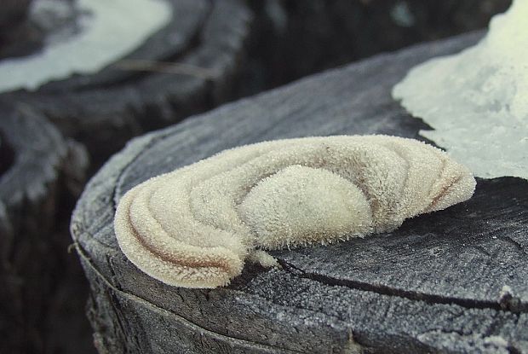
Compare the depth of the thin stick on wood at x=166, y=67 and the white fuzzy mushroom cap at x=280, y=202. Which is farther? Reply in plain English. The thin stick on wood sits farther back.
How long is the thin stick on wood at x=166, y=67, measured along its longest visible side? Reply in plain English. That's around 1.9 in.
